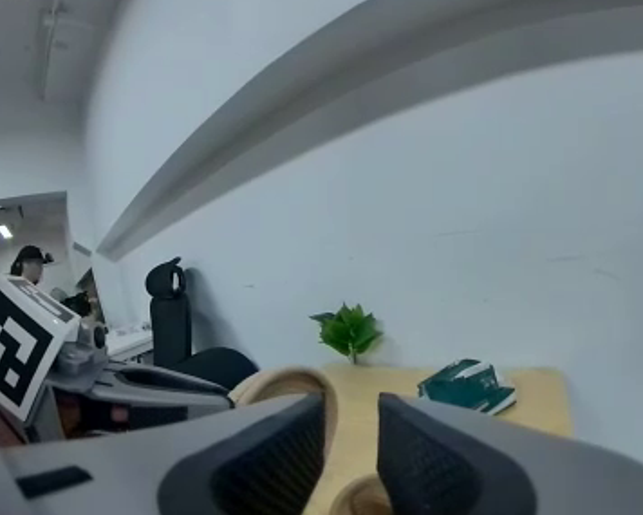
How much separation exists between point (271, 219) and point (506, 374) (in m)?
0.758

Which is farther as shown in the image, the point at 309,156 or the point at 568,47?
the point at 309,156

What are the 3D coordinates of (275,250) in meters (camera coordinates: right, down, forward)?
(-0.148, -0.023, 0.868)

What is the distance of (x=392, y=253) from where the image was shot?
61.6 centimetres

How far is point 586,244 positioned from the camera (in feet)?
1.183

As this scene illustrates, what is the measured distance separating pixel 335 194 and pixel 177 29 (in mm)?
837

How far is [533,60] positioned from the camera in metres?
0.352

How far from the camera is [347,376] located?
2.265 feet

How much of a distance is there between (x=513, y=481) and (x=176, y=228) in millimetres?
1521

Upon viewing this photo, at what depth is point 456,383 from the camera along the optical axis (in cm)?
41.3

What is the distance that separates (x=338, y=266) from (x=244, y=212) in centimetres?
41.9

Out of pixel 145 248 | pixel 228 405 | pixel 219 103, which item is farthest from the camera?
pixel 145 248

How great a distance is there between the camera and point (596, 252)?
349 millimetres

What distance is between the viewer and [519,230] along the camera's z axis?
436 millimetres

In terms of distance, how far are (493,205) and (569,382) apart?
0.408 metres

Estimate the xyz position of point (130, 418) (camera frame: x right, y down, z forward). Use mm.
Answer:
(-133, 108, 152)

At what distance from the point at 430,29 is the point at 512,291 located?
1.890ft

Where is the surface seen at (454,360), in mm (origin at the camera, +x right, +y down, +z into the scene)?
(304, 240, 561)

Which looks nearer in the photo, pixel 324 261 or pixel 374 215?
pixel 374 215

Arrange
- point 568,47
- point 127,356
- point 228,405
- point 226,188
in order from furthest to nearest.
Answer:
point 127,356 > point 226,188 > point 568,47 > point 228,405

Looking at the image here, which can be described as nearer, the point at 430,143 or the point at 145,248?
the point at 430,143

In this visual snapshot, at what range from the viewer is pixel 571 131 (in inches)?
13.46

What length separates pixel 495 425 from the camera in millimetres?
60
